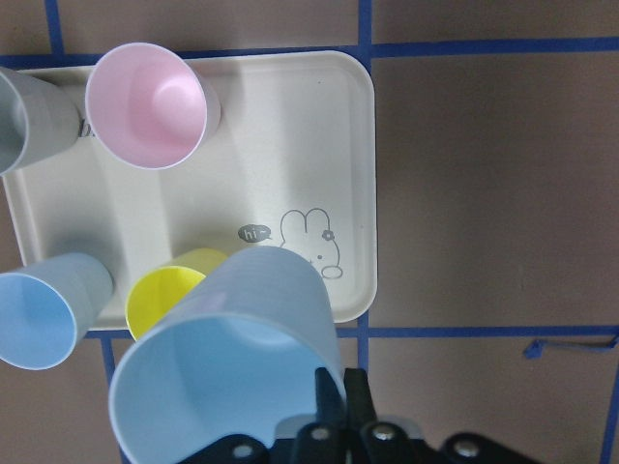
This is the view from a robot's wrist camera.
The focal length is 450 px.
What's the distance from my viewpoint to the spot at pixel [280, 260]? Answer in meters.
0.195 metres.

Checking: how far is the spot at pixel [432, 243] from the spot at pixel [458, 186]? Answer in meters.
0.052 metres.

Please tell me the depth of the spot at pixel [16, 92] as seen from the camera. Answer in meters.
0.289 metres.

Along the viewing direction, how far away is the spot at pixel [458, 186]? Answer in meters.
0.371 metres.

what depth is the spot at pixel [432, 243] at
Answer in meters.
0.384 metres.

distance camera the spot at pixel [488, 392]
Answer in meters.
0.421 metres.

